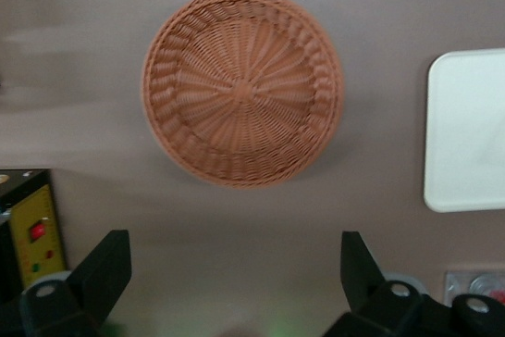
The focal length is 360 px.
**Question:** Tell me how far into the scene the basket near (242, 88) sits, measured from the camera. Give it in centimetres. Roughly is fine.
**Answer:** 56

